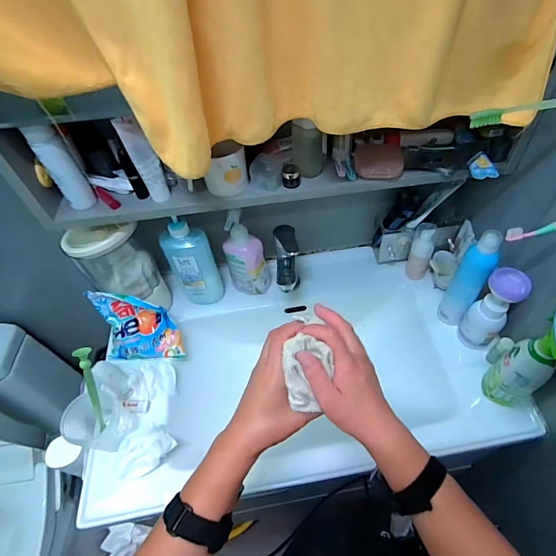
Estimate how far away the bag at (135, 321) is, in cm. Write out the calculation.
Edge pixels: (85, 293), (184, 357)
Actual size ≈ 23.3 cm
Size in pixels = √((184 − 85)² + (357 − 293)²) = 118 px
Focal length ≈ 360 px
Distance = focal length × actual size ÷ size in pixels = 360 × 23.3 ÷ 118 = 71.1 cm
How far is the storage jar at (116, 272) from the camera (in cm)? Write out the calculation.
Edge pixels: (65, 232), (169, 310)
Actual size ≈ 25.8 cm
Size in pixels = √((169 − 65)² + (310 − 232)²) = 130 px
Distance = focal length × actual size ÷ size in pixels = 360 × 25.8 ÷ 130 = 71.4 cm
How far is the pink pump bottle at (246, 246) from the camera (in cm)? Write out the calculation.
Edge pixels: (232, 210), (256, 294)
Actual size ≈ 18.8 cm
Size in pixels = √((256 − 232)² + (294 − 210)²) = 87 px
Distance = focal length × actual size ÷ size in pixels = 360 × 18.8 ÷ 87 = 77.8 cm
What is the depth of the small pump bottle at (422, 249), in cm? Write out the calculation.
Edge pixels: (429, 224), (413, 280)
Actual size ≈ 13.0 cm
Size in pixels = √((429 − 413)² + (280 − 224)²) = 58 px
Distance = focal length × actual size ÷ size in pixels = 360 × 13.0 ÷ 58 = 80.7 cm
